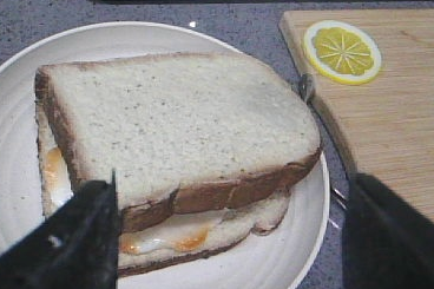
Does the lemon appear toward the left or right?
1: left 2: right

2

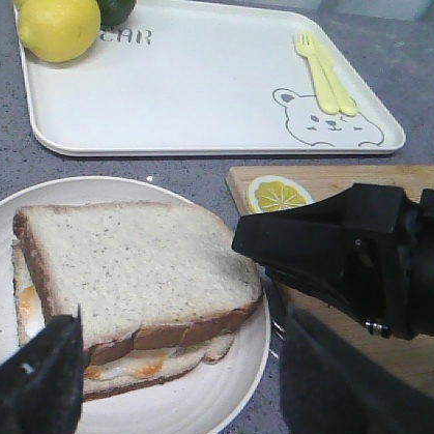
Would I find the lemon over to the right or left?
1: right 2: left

2

